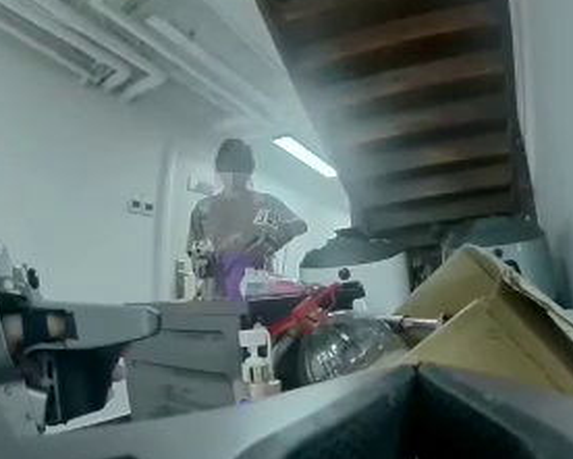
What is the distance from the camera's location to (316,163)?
3324mm

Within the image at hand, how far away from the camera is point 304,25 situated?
5.090 ft

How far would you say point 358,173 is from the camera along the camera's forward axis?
7.123 feet

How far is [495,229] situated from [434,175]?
3.235ft

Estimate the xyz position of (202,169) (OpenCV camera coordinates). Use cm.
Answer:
(-75.2, -51.6, 290.2)

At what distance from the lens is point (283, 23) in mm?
1556

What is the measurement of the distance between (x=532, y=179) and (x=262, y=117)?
223.9 cm

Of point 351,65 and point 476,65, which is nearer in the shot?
point 476,65

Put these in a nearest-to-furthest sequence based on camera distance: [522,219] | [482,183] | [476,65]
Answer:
[522,219] → [476,65] → [482,183]

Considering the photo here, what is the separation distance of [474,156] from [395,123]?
561 millimetres

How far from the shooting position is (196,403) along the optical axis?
0.74 metres

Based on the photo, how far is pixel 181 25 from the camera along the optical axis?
5.908 ft

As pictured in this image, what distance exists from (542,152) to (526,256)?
81.4cm

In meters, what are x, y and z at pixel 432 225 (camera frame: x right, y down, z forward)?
(1.090, -0.026, 2.199)

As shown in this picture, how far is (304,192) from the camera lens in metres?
3.81

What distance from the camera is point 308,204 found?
151.90 inches

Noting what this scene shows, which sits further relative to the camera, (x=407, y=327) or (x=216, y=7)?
(x=216, y=7)

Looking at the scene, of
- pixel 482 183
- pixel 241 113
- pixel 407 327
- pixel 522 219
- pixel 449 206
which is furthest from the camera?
pixel 241 113

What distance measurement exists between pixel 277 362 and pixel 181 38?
1883 millimetres

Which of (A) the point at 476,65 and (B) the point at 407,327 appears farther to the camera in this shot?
(A) the point at 476,65

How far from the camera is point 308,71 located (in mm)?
1738

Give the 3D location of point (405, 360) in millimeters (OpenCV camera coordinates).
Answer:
(135, 164, 350)

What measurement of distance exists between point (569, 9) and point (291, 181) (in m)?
3.19
